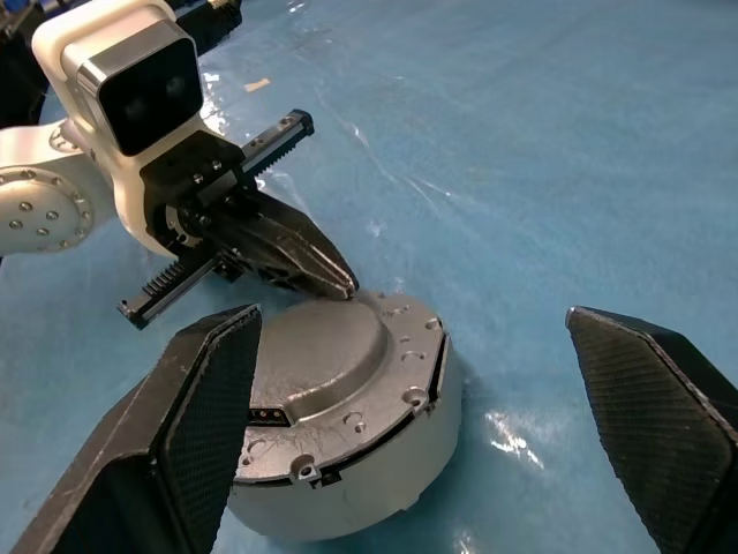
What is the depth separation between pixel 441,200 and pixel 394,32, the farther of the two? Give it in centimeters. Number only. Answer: 19.9
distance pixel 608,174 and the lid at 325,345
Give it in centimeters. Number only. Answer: 17.8
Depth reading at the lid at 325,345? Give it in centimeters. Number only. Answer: 14.0
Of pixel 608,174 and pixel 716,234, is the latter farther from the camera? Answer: Nope.
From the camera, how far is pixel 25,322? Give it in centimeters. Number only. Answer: 28.1
